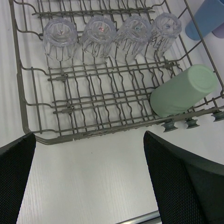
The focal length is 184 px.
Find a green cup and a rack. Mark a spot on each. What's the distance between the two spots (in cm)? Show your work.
Green cup: pixel (183, 91), depth ≈ 34.8 cm
Rack: pixel (21, 107), depth ≈ 31.4 cm
Difference across the image ≈ 29.8 cm
Depth difference = 34.8 − 31.4 = 3.4 cm
Total distance = √(difference across the image² + depth difference²) = √(29.8² + 3.4²) = 30.0 cm
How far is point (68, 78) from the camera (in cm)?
44.2
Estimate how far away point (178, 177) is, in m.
0.087
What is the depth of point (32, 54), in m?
0.450
